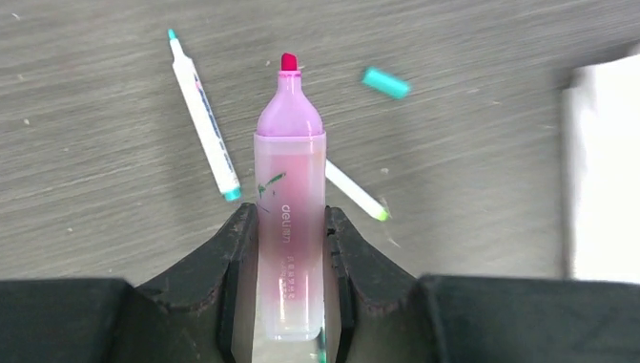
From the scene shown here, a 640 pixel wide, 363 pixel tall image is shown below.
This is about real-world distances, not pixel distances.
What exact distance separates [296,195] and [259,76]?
15.2 centimetres

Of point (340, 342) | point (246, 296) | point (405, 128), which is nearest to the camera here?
point (340, 342)

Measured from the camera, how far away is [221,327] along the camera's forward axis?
7.6 cm

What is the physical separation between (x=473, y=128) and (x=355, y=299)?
0.261 metres

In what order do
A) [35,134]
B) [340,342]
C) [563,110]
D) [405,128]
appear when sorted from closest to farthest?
[340,342] → [35,134] → [405,128] → [563,110]

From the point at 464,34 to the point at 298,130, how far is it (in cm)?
21.9

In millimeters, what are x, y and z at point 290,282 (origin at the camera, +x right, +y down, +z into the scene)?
(-11, 35, 145)

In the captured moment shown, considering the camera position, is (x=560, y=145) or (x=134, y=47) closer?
(x=134, y=47)

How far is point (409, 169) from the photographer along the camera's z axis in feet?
0.964

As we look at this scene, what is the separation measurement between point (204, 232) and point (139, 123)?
8.0 cm

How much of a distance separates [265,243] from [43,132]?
0.185 metres

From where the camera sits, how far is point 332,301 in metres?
0.097

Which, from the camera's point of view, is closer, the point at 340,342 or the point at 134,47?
the point at 340,342

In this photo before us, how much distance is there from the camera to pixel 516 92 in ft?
1.015

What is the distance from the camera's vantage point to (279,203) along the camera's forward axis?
13.7 cm

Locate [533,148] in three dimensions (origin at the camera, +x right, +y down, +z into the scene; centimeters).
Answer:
(15.9, -2.5, 31.6)

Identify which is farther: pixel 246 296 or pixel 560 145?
pixel 560 145

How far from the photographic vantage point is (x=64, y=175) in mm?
243

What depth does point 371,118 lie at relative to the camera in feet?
0.935

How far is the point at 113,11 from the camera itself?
0.797 ft

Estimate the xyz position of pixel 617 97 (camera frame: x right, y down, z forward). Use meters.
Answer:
(0.204, -0.058, 0.292)

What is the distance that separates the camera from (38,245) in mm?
242

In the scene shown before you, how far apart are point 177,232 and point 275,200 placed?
148 millimetres
